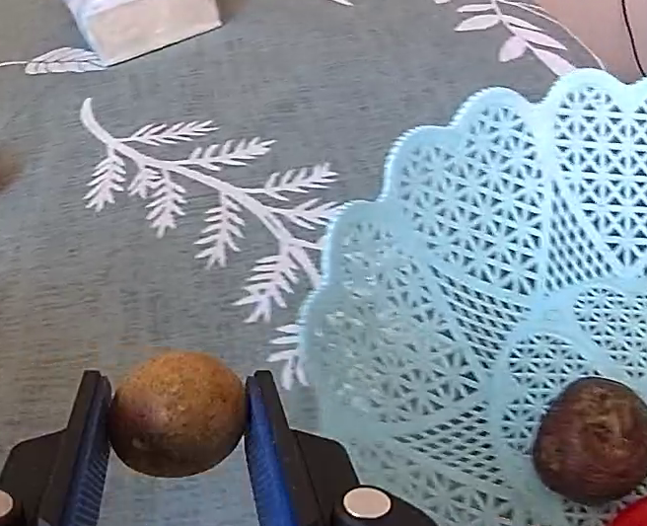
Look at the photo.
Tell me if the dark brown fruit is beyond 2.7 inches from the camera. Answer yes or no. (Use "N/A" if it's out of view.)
Yes.
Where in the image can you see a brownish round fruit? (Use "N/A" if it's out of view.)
(x=176, y=412)
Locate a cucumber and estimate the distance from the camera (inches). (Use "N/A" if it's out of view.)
N/A
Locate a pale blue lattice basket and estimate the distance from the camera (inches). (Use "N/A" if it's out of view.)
(x=621, y=205), 8.8 inches
